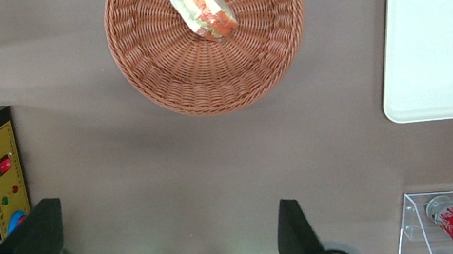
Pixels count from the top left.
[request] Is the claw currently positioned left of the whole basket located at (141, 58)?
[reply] No
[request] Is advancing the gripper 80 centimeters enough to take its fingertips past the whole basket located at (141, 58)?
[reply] Yes
